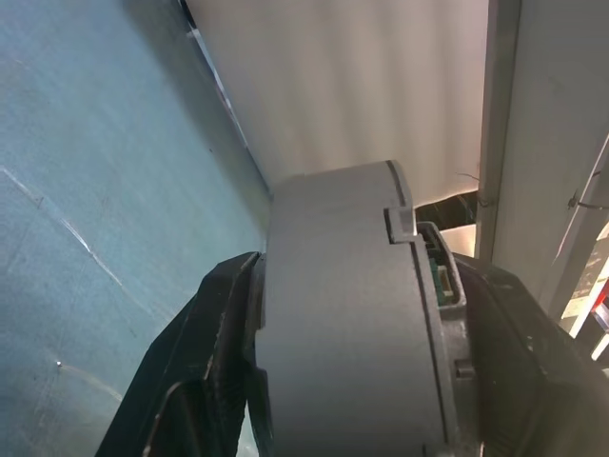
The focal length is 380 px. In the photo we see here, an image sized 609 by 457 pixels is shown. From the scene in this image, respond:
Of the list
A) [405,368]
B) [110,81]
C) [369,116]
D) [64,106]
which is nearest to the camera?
[405,368]

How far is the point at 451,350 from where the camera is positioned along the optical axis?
6.7cm

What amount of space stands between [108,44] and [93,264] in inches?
7.78

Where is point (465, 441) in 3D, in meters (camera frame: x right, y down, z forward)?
(0.028, 0.036, 0.064)

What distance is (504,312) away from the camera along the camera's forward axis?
6.4 cm

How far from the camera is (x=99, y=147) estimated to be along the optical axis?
0.771 ft

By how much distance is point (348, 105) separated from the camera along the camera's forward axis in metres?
0.674

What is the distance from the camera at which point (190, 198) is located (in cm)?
35.7

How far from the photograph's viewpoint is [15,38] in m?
0.195

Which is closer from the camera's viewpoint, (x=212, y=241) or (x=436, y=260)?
(x=436, y=260)

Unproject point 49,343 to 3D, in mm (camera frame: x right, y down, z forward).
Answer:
(-105, 46, 152)

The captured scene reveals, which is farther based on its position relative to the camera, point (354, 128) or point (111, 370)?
point (354, 128)

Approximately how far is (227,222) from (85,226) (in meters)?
0.250

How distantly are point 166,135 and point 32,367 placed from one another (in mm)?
251

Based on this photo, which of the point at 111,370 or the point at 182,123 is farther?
the point at 182,123

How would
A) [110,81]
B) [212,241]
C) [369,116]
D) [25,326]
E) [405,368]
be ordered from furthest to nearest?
1. [369,116]
2. [212,241]
3. [110,81]
4. [25,326]
5. [405,368]

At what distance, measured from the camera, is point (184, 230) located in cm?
32.0

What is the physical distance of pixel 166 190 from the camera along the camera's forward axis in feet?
1.016

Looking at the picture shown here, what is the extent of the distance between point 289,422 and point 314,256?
29mm

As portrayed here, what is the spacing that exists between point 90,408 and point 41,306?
0.164ft

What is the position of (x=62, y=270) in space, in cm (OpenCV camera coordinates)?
(-11.2, 1.8, 17.2)

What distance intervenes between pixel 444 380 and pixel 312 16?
2.013 ft

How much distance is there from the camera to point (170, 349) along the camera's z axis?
0.065 metres
